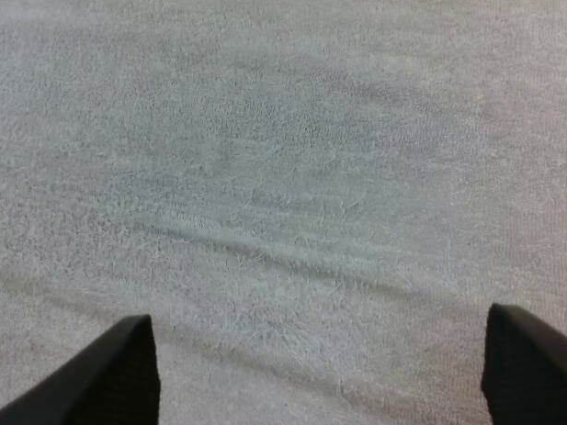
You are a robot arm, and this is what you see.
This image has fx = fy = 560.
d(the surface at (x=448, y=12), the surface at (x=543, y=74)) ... 0.09 metres
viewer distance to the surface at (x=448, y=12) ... 0.43 metres
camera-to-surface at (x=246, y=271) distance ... 0.40 metres
